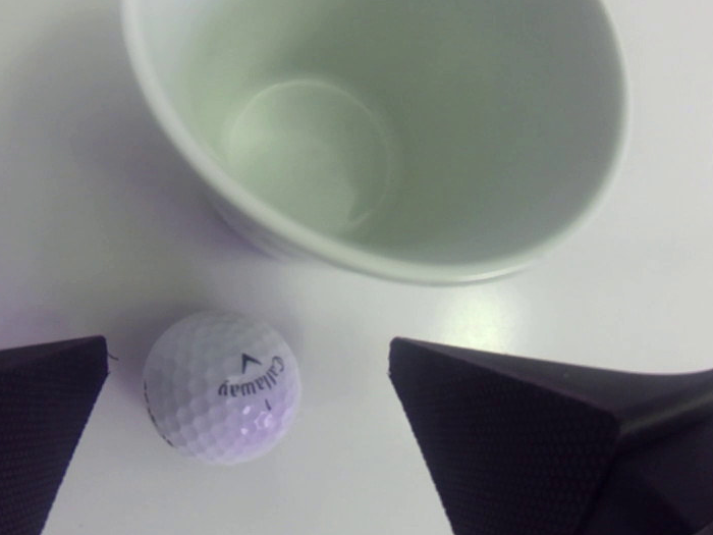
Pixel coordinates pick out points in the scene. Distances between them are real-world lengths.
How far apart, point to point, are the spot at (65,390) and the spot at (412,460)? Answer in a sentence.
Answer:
The actual distance between the spot at (65,390) and the spot at (412,460) is close to 12.0 cm.
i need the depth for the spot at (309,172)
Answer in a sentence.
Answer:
The depth of the spot at (309,172) is 15.0 cm.
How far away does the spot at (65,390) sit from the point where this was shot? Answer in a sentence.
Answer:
The range from the camera to the spot at (65,390) is 8.0 cm.
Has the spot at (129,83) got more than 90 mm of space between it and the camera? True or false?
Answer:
True.
